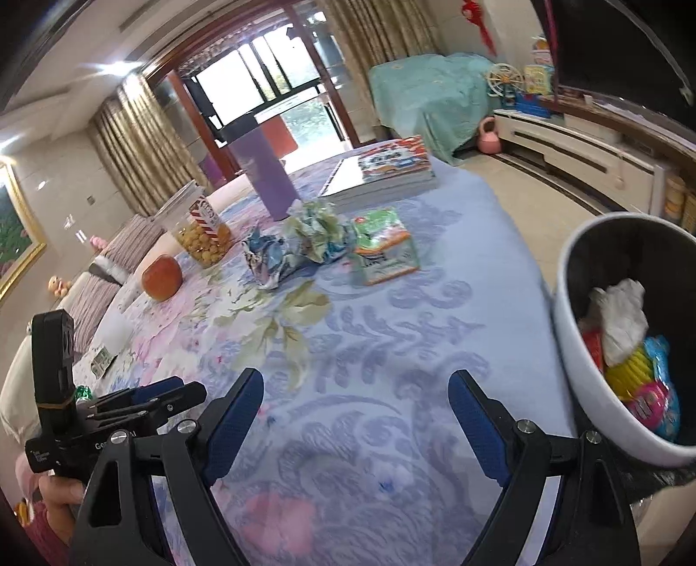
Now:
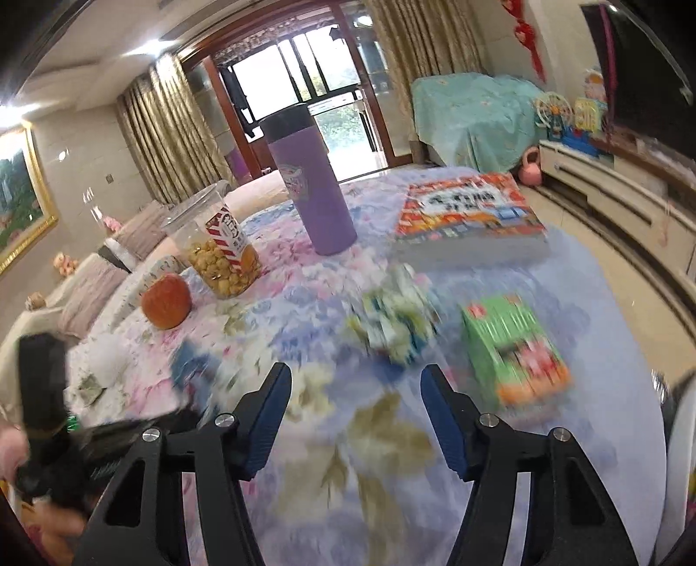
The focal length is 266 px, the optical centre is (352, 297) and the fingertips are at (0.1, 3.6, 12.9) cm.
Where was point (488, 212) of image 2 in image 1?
[391, 164]
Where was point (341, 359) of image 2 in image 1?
[283, 272]
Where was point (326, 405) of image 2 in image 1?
[269, 297]
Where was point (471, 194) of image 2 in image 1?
[384, 156]
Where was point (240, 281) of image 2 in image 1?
[218, 250]
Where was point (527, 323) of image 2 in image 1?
[391, 218]
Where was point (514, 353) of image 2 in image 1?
[377, 234]
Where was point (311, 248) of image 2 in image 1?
[270, 218]
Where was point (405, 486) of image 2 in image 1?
[311, 327]
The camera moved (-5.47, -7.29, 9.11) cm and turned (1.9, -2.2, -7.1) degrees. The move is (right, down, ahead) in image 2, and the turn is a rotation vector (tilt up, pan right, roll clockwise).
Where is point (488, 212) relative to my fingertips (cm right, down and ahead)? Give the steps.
Match in image 1: (391, 164)
Lens distortion: too large to triangulate
Depth by eye ~ 23.9 cm
Right of the camera ~ 14.1 cm
Down from the camera ~ -8.8 cm
From the fingertips = (right, down, depth) - fingertips = (14.1, -8.8, 23.9) - (0.1, 3.6, 12.9) = (14.0, -12.4, 11.0) cm
Between the fingers? no
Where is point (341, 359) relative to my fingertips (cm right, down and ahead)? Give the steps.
Match in image 1: (283, 272)
Lens distortion: small
With the camera's turn undone = (283, 272) rotated by (-1.9, 2.2, 7.1) degrees = (297, 273)
Parallax in y = 273 - 359 = -86 px
Pixels from centre = 273 - 297 = -24 px
Depth = (focal length * move down - pixels from centre * move ahead) / parallax = (266 * (-7.29) - (-24) * 9.11) / (-86) = (-1939.14 - (-218.64)) / (-86) = -1720.5 / (-86) = 20.0 cm
Right of the camera = (x - centre x) * depth / focal length = (341 - 352) * 20.0 / 266 = -0.8 cm
Down from the camera = (y - centre y) * depth / focal length = (359 - 297) * 20.0 / 266 = 4.7 cm
From the fingertips = (right, down, depth) - fingertips = (-0.8, 4.7, 20.0) - (0.1, 3.6, 12.9) = (-0.9, 1.1, 7.1) cm
Between the fingers? no
